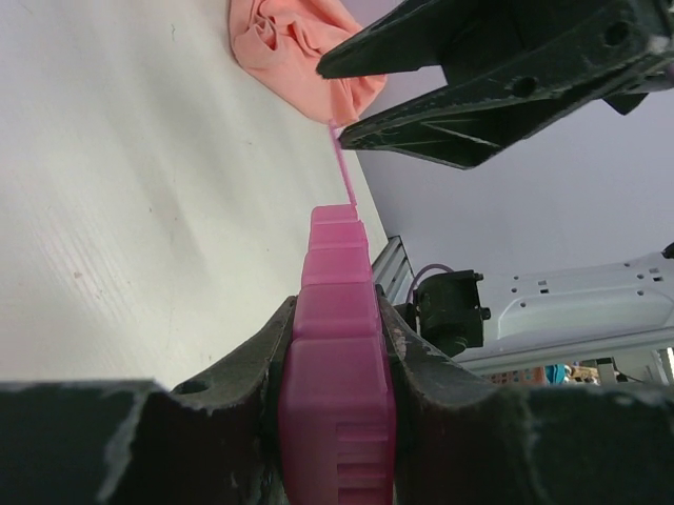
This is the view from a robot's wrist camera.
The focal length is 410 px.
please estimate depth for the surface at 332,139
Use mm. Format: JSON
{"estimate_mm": 611}
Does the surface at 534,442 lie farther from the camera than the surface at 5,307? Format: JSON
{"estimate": false}
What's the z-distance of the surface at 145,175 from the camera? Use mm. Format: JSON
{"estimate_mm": 274}
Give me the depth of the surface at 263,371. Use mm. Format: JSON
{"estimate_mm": 83}
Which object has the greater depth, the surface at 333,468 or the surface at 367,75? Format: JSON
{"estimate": "surface at 367,75"}
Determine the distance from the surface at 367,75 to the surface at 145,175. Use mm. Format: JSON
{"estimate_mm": 164}
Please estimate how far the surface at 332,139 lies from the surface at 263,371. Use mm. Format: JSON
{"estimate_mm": 561}
